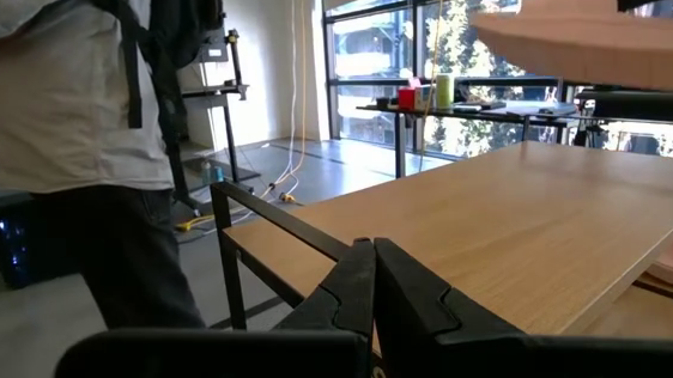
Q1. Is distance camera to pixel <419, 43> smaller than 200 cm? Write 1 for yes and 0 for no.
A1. 0

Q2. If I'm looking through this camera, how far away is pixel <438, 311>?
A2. 6 cm.

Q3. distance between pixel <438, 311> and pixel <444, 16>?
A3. 381 cm.

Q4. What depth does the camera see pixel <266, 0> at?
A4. 418 cm.

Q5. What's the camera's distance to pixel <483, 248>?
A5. 21 cm.

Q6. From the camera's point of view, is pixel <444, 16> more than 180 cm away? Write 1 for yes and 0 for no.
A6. 1

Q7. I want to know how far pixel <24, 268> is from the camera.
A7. 190 cm.

